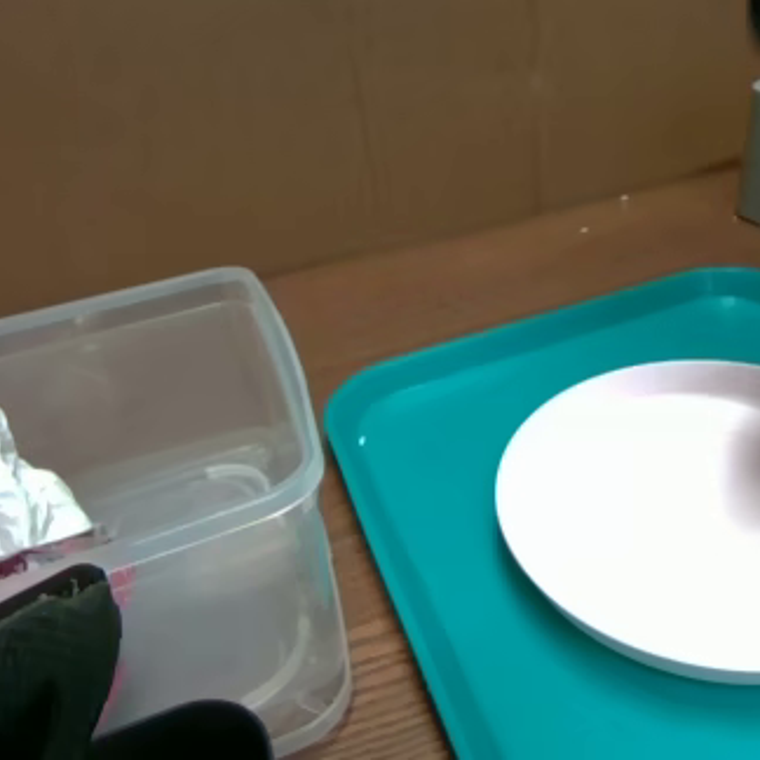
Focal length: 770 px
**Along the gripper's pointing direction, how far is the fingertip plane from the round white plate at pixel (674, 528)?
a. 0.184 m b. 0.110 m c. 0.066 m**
a

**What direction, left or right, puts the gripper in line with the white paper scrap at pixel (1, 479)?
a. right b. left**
b

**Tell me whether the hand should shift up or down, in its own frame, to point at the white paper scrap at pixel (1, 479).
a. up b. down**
b

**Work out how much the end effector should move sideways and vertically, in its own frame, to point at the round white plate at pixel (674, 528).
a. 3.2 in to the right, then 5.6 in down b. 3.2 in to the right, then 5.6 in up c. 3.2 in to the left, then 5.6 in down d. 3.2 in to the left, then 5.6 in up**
a

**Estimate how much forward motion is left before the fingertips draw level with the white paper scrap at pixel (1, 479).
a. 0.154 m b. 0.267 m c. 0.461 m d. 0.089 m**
a

